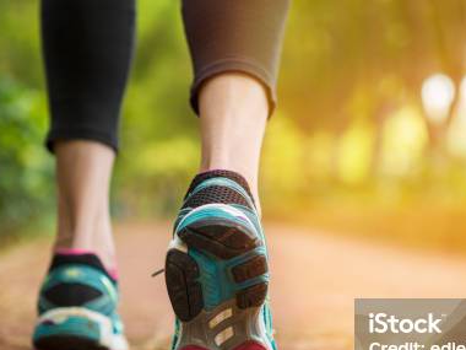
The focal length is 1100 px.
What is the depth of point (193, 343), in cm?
86.4
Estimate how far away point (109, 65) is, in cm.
117.9
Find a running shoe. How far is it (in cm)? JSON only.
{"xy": [220, 299], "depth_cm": 86.2}
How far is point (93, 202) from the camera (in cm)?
112.6
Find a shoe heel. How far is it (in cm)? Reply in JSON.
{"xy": [75, 334], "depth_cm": 105.3}
